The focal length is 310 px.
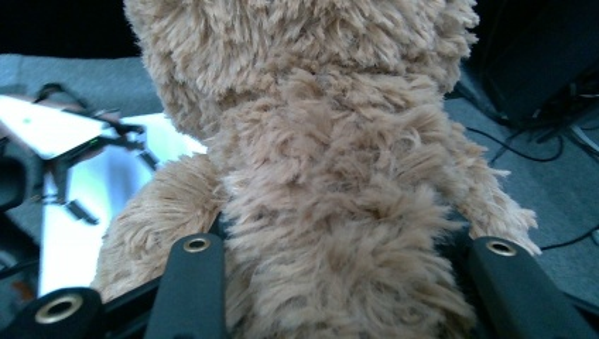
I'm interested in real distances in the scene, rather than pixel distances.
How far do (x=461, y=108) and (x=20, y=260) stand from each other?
1744 mm

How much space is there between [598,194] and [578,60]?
0.686 meters

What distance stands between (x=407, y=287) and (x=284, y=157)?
0.040m

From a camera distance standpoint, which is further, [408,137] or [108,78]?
[108,78]

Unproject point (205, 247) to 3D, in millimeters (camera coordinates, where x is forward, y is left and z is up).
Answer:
(69, 21, -18)

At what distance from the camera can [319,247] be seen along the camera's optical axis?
2.68 inches

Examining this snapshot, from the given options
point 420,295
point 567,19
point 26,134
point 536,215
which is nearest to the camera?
point 420,295

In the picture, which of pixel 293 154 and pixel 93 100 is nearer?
pixel 293 154

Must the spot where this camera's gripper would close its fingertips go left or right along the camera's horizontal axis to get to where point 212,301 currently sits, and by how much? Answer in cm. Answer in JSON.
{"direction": "left", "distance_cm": 2.4}

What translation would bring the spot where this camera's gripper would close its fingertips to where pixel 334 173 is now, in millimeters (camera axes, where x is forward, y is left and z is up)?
(-38, 0, 6)

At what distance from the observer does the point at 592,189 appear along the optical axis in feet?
4.754

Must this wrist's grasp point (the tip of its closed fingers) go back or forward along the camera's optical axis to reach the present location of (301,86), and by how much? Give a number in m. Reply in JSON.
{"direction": "back", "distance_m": 0.031}

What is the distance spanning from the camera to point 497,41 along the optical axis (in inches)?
56.94

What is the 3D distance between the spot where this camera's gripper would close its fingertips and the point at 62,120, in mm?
334

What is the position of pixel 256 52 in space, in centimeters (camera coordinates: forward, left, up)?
(8.3, 1.2, 3.2)

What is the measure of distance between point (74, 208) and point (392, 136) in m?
0.409

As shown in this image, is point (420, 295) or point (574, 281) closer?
point (420, 295)

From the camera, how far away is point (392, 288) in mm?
64

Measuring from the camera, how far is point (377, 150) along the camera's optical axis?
0.076m

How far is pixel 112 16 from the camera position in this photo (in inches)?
39.89

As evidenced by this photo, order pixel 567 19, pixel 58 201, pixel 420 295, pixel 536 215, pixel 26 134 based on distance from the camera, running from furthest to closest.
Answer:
pixel 536 215
pixel 567 19
pixel 58 201
pixel 26 134
pixel 420 295

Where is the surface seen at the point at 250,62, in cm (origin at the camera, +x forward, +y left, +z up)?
(8.4, 1.3, 2.9)

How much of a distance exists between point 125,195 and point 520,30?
1.663 meters

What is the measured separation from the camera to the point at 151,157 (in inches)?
15.98

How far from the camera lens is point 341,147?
0.250 feet

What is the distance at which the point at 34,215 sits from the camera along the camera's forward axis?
1.073 m

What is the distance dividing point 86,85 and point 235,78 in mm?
1602
